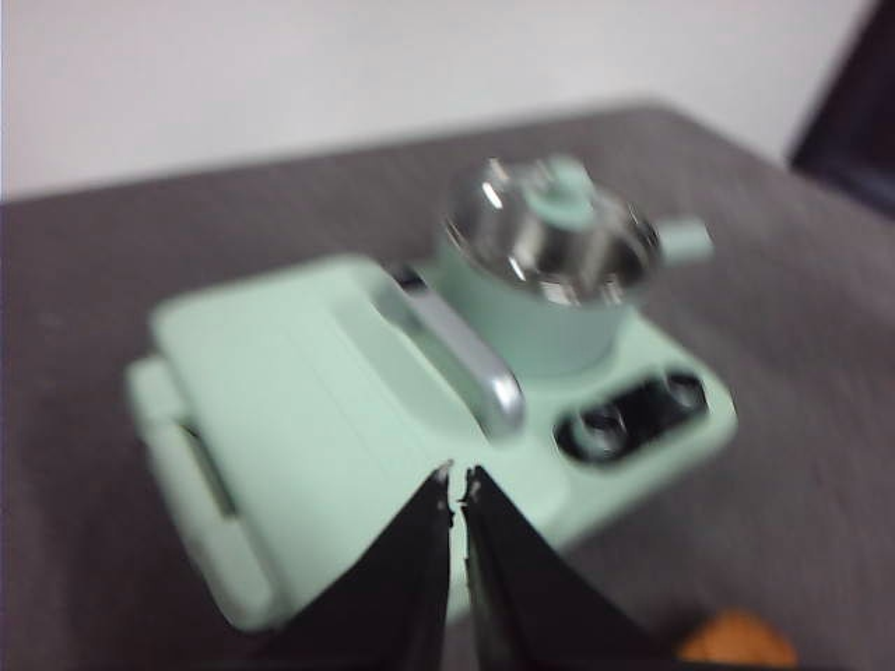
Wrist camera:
What advance is still needed to bring the fingertips level with the potato @ <737, 642>?
About 16.2 cm.

What two moves in the plane at right angles to the fingers would put the TCP in line with the potato @ <737, 642>?
About 15.1 cm right and 20.7 cm down.

